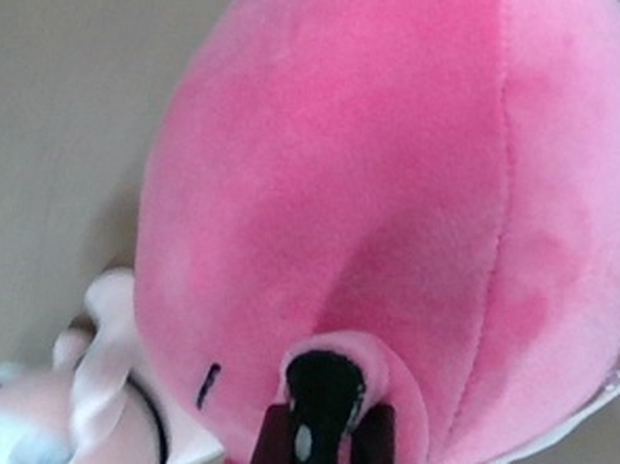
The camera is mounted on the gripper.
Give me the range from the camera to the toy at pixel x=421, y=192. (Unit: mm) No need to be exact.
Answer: The toy at pixel x=421, y=192 sits about 159 mm away.
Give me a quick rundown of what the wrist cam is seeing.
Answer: A big, rounded pink plush fills most of the view, with a dark gripper at the bottom edge right up against it. At the lower left there's a second, paler pink and white soft item with a dark curved line on it. The background is a plain greyish-beige surface.
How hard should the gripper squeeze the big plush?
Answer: Gently, it's soft and squishy.
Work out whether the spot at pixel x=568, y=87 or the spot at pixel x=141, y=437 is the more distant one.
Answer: I think the spot at pixel x=141, y=437.
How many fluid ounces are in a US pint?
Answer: A US pint is 16 US fluid ounces.
